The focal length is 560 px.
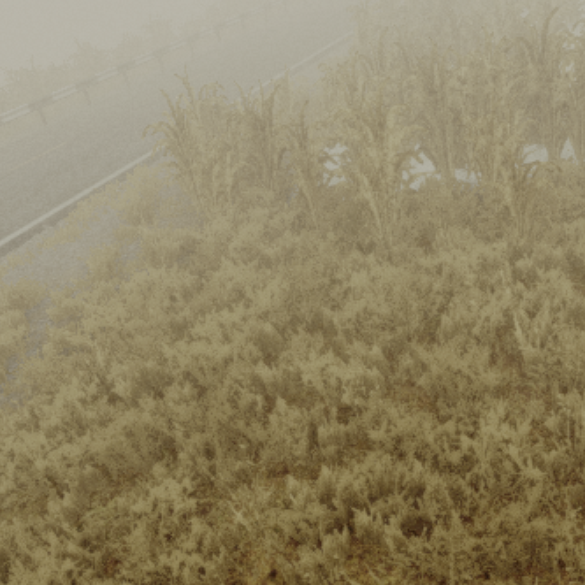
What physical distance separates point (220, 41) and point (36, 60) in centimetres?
3278

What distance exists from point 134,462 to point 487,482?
277 centimetres

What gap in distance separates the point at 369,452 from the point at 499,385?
45.8 inches

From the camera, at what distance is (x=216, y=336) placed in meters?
5.49

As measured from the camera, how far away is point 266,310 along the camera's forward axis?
5919mm

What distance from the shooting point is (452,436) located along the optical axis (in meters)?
3.87

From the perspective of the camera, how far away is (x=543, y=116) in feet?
25.8

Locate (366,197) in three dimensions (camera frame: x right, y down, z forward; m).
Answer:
(0.83, -1.10, 6.40)

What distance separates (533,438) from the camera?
4.32 metres

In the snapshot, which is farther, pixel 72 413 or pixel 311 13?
pixel 311 13

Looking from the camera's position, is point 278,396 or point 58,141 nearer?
point 278,396

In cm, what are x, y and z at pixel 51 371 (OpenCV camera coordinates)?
(-259, 83, 600)

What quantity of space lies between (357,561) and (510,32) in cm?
1148

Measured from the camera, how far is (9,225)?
1004 cm

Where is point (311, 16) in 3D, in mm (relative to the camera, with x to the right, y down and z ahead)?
(812, -11972, 23768)

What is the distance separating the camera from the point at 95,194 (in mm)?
10213

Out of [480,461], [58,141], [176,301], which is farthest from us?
[58,141]

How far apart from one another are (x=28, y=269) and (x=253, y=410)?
17.5ft

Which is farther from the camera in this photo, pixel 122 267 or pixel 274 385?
pixel 122 267

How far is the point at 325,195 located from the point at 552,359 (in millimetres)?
4062

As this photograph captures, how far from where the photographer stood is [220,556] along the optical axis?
378 centimetres

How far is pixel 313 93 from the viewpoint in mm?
13552

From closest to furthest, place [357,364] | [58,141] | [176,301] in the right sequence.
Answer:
1. [357,364]
2. [176,301]
3. [58,141]
